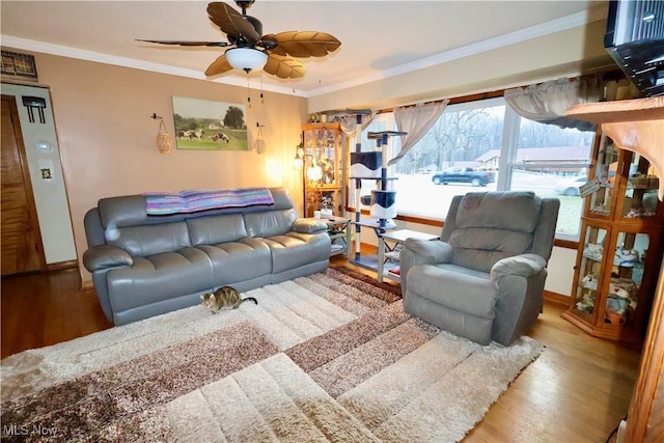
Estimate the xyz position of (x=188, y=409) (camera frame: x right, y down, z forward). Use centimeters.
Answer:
(-76, 99, 160)

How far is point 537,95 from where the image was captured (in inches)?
109

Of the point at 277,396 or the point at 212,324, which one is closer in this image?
the point at 277,396

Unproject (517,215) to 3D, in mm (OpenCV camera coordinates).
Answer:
(1525, -51, 2486)

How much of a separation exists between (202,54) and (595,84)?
360cm

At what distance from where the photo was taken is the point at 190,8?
7.32 ft

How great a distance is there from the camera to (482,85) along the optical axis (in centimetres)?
304

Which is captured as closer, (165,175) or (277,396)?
(277,396)

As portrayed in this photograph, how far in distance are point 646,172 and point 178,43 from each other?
334 centimetres

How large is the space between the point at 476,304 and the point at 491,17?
7.11ft

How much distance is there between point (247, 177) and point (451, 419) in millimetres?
3711

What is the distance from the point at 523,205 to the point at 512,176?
0.88 meters

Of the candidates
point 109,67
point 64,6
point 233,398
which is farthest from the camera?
point 109,67

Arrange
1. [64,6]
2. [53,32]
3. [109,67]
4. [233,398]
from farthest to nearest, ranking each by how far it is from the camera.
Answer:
[109,67]
[53,32]
[64,6]
[233,398]

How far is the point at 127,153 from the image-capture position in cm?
344

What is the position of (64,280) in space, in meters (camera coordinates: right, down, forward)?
(-3.12, 0.69, 3.53)

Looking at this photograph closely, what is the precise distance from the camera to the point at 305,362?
6.45 feet

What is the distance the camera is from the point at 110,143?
3.33 metres

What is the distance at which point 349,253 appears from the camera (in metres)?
4.26

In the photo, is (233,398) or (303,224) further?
(303,224)

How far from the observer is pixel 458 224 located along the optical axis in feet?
9.33

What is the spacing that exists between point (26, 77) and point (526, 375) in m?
4.82

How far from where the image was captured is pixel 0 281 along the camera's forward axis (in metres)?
3.44
